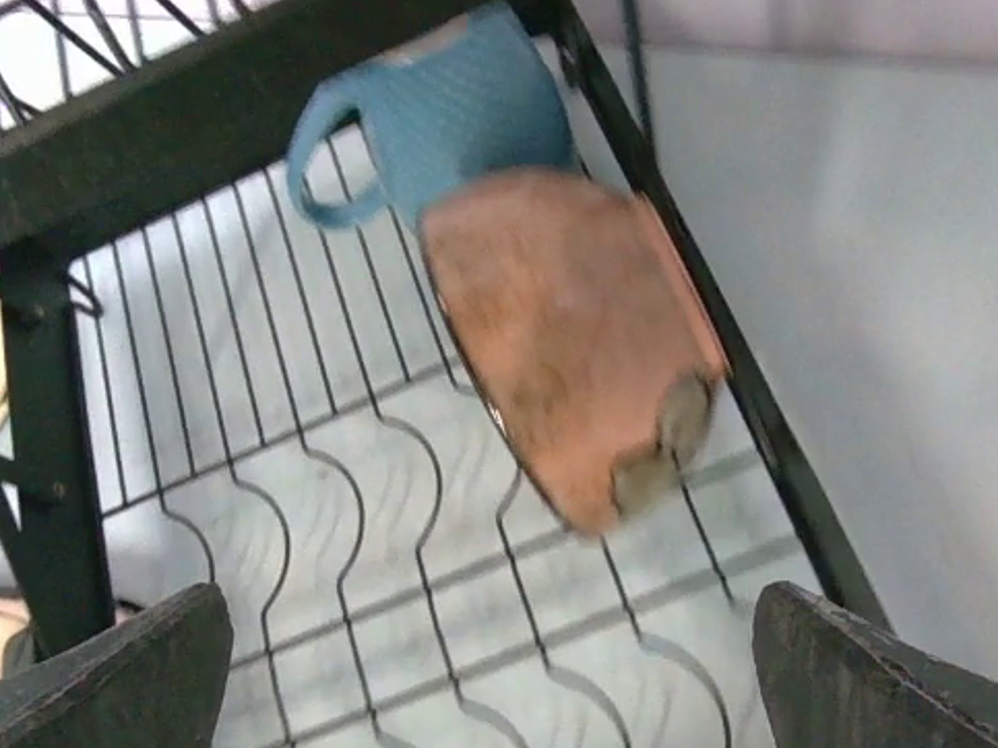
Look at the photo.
- What would a ruler say the brown bowl at (577, 319) is, lengthwise, in cm?
= 10.9
- Give me the width of the brown bowl at (577, 319), please. [cm]
= 6.8
- which is deeper the blue mug or the brown bowl at (577, 319)
= blue mug
